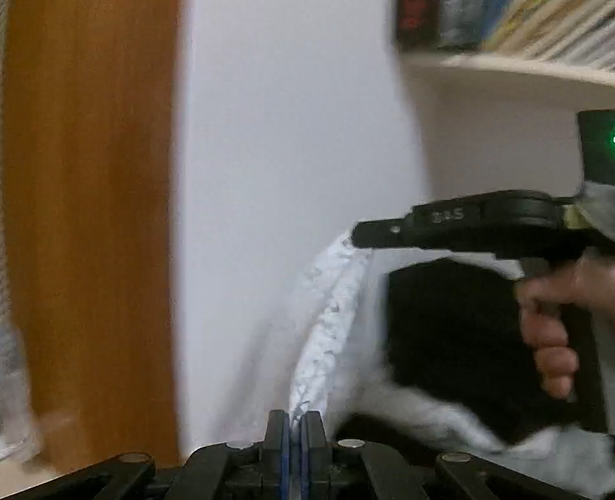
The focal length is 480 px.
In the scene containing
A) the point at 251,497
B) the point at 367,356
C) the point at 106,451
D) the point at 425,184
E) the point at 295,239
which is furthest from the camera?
the point at 425,184

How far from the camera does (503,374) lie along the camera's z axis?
520 mm

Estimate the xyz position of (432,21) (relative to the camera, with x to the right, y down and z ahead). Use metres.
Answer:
(0.147, -0.272, 0.510)

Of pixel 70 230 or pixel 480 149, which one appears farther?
pixel 480 149

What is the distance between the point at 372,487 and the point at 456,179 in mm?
754

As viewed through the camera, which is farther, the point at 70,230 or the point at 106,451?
the point at 106,451

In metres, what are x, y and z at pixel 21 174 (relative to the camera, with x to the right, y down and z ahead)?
(-0.156, -0.045, 0.228)

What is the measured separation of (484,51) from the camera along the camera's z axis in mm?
503

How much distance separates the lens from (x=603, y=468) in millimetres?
415

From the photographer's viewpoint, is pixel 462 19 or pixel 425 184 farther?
pixel 425 184

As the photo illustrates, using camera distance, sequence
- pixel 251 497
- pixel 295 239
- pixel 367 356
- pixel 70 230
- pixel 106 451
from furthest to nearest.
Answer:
pixel 367 356 → pixel 295 239 → pixel 106 451 → pixel 70 230 → pixel 251 497

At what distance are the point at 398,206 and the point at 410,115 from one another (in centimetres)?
12.8

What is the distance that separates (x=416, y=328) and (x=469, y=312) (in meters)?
0.076

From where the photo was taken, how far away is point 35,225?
0.761 ft

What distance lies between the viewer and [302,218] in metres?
0.438

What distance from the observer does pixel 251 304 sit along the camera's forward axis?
15.25 inches

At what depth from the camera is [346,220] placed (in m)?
0.519

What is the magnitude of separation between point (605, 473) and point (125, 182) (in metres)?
0.531

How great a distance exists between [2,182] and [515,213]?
0.282 metres

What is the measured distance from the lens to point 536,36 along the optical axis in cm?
44.4

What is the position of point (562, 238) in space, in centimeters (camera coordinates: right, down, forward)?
(13.9, -0.9, 23.7)

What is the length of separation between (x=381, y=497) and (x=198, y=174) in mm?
269

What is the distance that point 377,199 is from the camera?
0.580m
